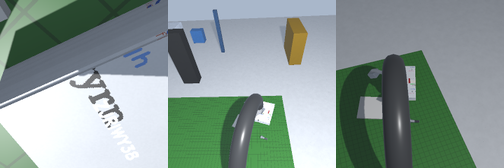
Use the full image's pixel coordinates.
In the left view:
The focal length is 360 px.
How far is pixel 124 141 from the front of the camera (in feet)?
0.366

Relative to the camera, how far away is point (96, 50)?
10.2 cm

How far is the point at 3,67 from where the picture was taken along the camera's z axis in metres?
0.123

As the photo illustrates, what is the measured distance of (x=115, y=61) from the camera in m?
0.096

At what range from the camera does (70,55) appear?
107 millimetres

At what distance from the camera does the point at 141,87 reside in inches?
3.95

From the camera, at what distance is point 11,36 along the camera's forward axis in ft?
0.383

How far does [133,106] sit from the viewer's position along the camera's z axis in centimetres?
10.4
